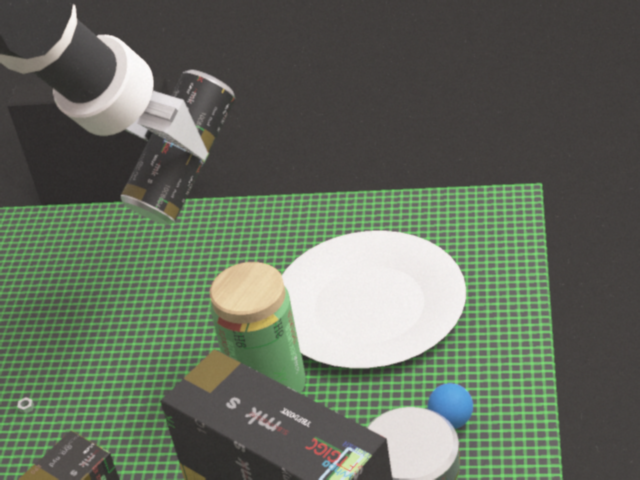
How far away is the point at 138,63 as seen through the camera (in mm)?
1074

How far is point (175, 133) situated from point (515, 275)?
0.397m

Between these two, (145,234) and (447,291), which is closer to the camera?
(447,291)

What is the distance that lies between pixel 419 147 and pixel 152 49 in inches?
33.22

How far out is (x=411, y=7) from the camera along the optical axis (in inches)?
134.87

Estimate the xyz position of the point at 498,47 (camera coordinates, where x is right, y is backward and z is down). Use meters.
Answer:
(0.437, -3.241, -0.471)

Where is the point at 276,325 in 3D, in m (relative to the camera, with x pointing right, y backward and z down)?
(-0.038, -1.144, 0.074)

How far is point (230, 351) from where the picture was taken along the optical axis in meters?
1.163

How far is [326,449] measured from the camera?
0.897 m

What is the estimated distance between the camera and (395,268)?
1.328 m

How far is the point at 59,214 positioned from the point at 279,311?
41.9 centimetres

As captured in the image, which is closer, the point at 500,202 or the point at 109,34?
the point at 500,202

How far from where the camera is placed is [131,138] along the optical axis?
112.23 inches

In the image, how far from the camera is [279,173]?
297.9 cm

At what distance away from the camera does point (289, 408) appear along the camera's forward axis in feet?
3.048

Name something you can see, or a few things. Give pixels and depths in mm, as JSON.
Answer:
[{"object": "plate", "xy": [373, 298], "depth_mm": 1300}, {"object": "can", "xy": [419, 444], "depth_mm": 1118}]

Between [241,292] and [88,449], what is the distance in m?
0.235

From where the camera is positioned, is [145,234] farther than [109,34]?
No
